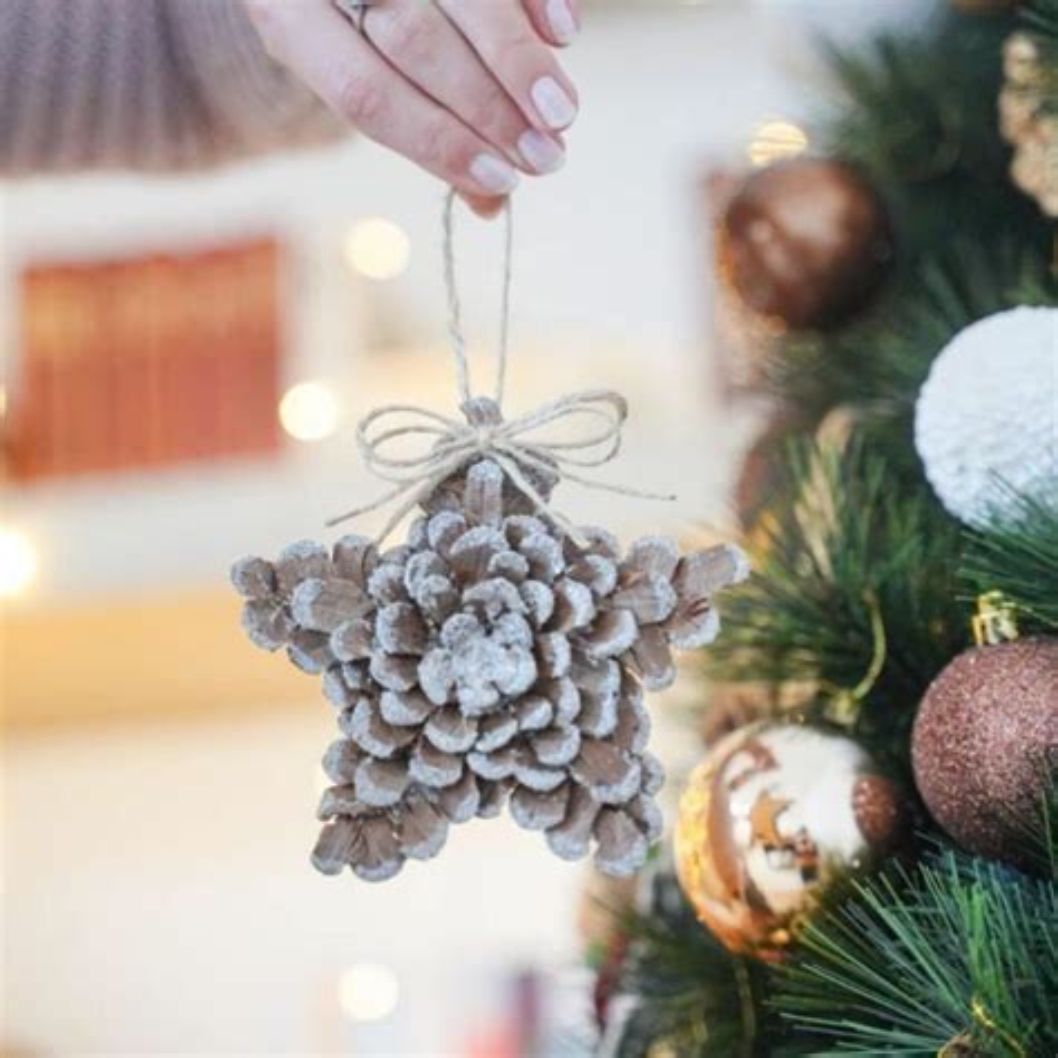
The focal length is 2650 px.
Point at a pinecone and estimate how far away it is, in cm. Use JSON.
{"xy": [487, 672], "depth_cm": 65.9}
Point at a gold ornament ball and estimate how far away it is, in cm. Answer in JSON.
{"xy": [777, 829], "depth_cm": 75.0}
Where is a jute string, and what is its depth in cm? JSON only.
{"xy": [487, 425], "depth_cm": 69.0}
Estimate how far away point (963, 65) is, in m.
0.999
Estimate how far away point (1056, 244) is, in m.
0.940
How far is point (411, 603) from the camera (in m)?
0.669
